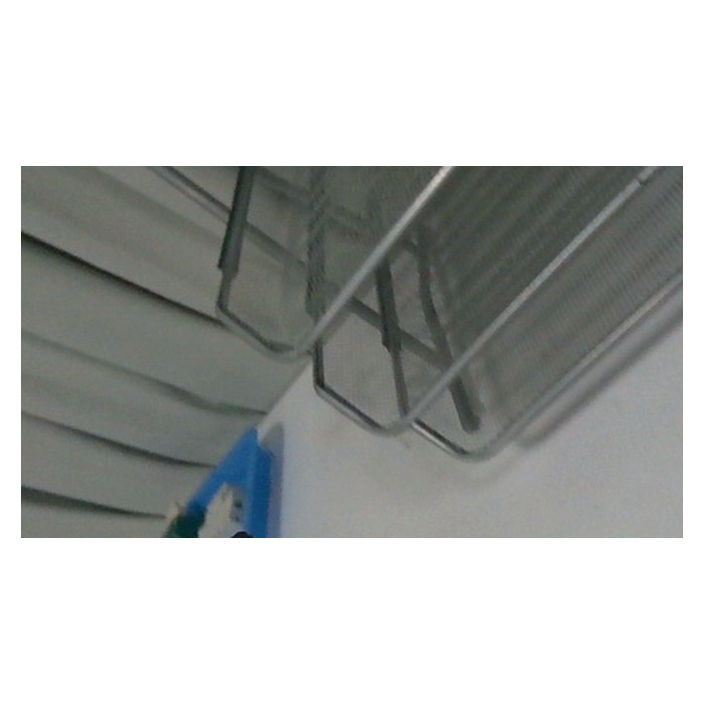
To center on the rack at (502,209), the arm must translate right.
